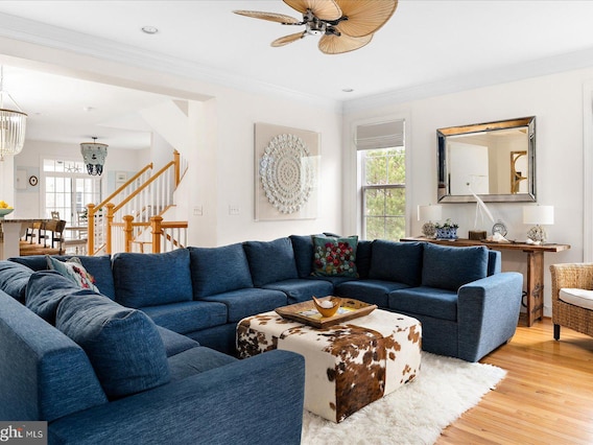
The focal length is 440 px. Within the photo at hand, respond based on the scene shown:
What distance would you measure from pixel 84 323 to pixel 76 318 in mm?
87

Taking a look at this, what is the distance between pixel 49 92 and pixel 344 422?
549 centimetres

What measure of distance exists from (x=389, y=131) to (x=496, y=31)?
220cm

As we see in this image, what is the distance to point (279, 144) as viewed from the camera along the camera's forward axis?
220 inches

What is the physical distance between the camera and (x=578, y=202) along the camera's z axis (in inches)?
172

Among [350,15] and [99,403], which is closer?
[99,403]

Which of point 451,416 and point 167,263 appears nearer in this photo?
point 451,416

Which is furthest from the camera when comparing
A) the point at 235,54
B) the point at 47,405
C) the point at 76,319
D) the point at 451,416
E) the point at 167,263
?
the point at 235,54

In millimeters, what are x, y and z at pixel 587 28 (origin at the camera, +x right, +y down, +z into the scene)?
(2446, -1629, 3674)

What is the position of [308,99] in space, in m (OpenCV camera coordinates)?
(0.16, -1.63, 5.92)

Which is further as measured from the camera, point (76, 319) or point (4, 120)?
point (4, 120)

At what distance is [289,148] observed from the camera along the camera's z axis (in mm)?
5716

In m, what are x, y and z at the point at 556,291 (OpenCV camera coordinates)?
(2.23, 0.59, 3.74)

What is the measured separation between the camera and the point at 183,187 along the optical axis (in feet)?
21.8

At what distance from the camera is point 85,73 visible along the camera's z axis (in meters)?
4.05

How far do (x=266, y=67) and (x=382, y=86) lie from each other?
156cm

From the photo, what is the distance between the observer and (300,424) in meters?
1.75

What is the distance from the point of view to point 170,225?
5365 mm

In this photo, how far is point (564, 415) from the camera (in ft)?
8.04

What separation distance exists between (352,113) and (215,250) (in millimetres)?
3344

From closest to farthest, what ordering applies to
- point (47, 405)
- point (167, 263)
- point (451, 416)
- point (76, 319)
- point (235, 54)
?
point (47, 405) < point (76, 319) < point (451, 416) < point (167, 263) < point (235, 54)

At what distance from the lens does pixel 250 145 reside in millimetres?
5299

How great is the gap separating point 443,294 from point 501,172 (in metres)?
1.99
